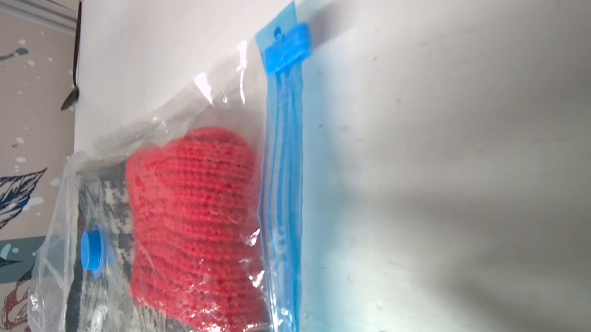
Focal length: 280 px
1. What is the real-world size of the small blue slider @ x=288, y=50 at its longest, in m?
around 0.027 m
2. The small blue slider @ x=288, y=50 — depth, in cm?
around 13.2 cm
